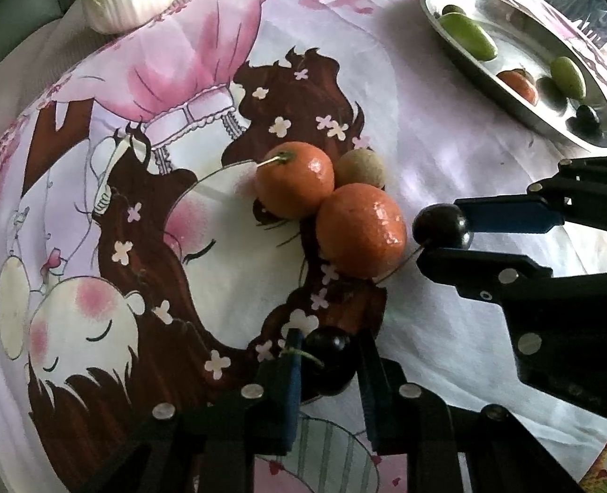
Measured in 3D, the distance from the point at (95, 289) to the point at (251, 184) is one hundred six millimetres.
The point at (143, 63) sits one hundred seventy-eight millimetres from the camera.
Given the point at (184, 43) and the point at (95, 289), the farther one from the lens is the point at (184, 43).
